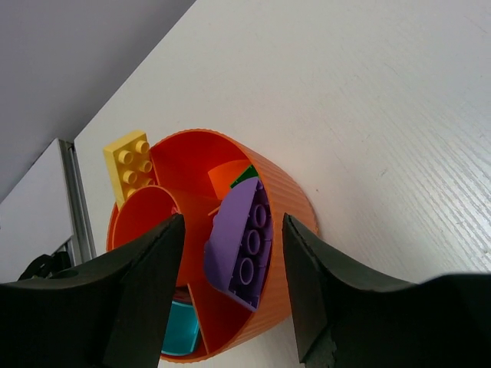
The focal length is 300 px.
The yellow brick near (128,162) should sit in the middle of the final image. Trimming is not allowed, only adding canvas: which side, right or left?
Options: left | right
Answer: left
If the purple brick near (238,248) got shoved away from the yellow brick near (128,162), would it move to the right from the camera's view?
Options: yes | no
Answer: yes
